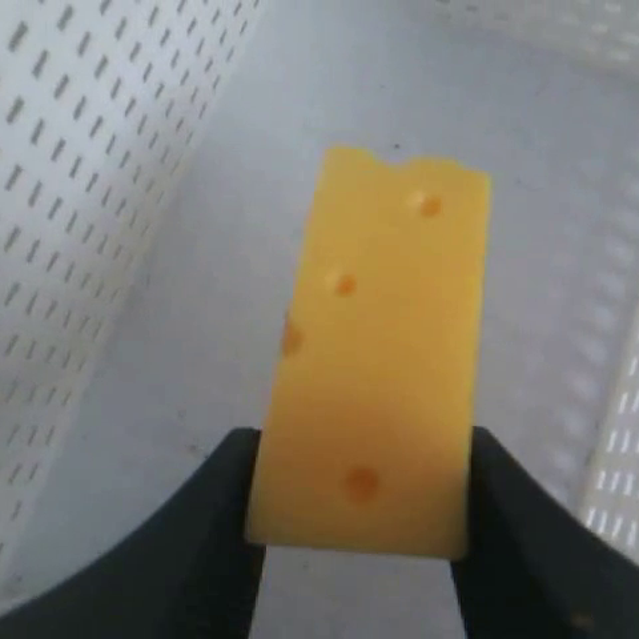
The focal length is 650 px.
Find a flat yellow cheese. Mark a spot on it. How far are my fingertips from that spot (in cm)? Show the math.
Where the fingertips would meet: pixel (362, 478), depth ≈ 12.0 cm
Flat yellow cheese: pixel (382, 308), depth ≈ 10.8 cm
Ahead = object depth - fingertip depth = 10.8 - 12.0 = -1.2 cm
Right of the fingertips ≈ 0.3 cm
Down from the fingertips ≈ -3.1 cm
Total distance = sqrt(ahead^2 + right^2 + down^2) = sqrt((-1.2)^2 + 0.3^2 + (-3.1)^2) = 3.3 cm
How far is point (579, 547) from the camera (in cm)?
7.9
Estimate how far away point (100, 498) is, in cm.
16.5
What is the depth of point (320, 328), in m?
0.106
